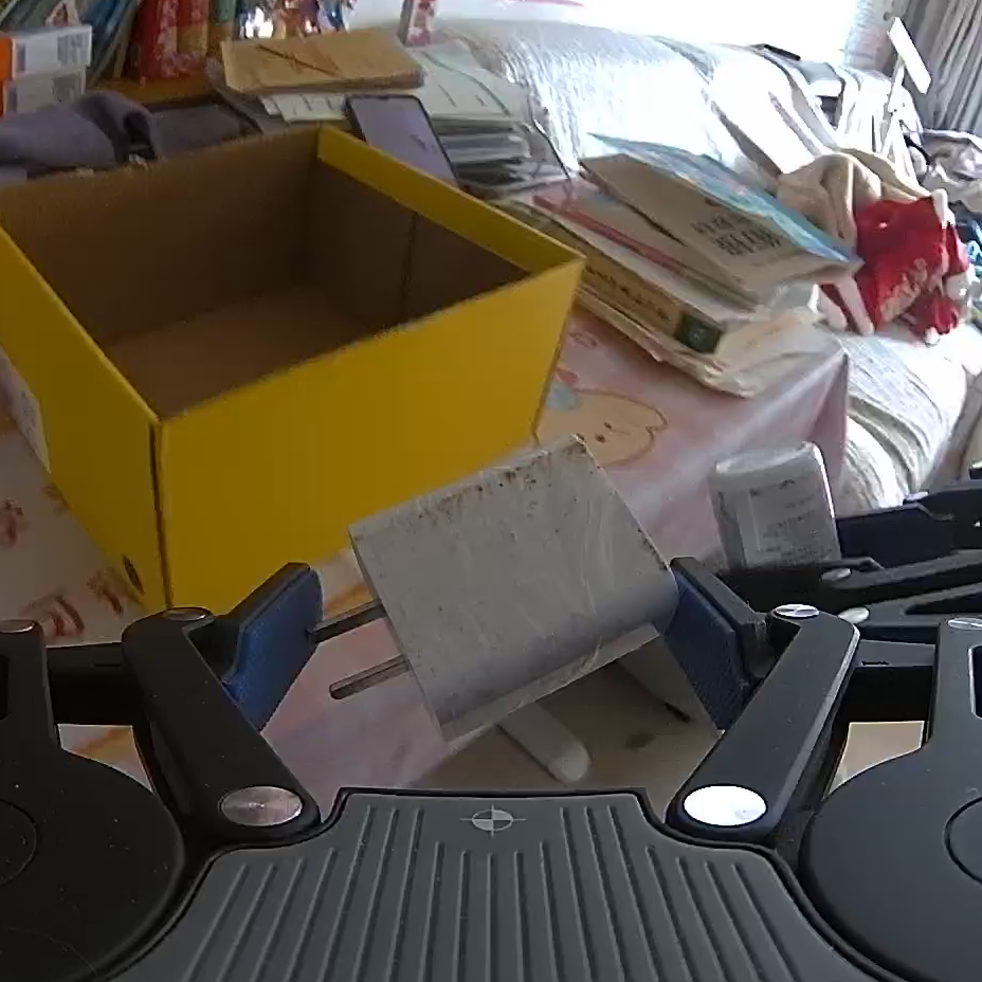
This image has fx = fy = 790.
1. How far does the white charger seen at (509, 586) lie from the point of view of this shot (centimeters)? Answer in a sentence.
Looking through the camera, the white charger seen at (509, 586) is about 12.9 cm away.
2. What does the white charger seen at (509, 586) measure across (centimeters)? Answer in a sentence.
The width across the white charger seen at (509, 586) works out to 4.6 cm.
